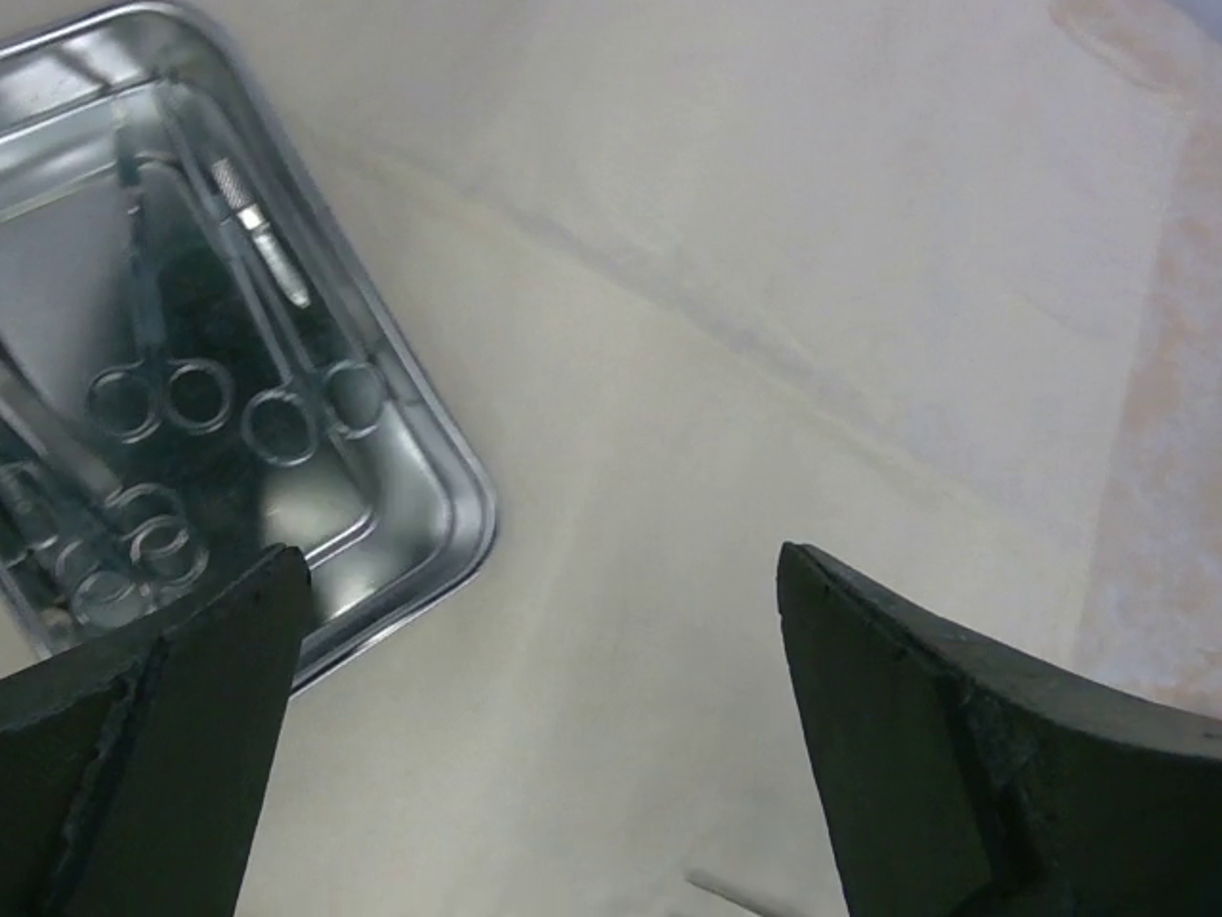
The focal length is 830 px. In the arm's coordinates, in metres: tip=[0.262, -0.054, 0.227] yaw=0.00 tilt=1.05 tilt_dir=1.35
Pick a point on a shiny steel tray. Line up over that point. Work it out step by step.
Shiny steel tray: pixel (6, 201)
Where the gripper would land: (361, 570)
Error right in the image ≈ -0.138 m
Error up in the image ≈ 0.135 m
Image right, in the arm's axes = (cos(yaw), sin(yaw)) = (cos(0.00), sin(0.00)) = (1.000, 0.000)
Image up, in the arm's axes = (-sin(yaw), cos(yaw)) = (0.000, 1.000)
Move = error right * image right + error up * image up = -0.138 * (1.000, 0.000) + 0.135 * (0.000, 1.000) = (-0.138, 0.135) m
New position = tip + move = (0.262, -0.054) + (-0.138, 0.135) = (0.124, 0.081) m
Distance to move = sqrt((-0.138)^2 + 0.135^2) = 0.193 m
Lined up already (within 0.02 m)? 0.193 >= 0.02, so no
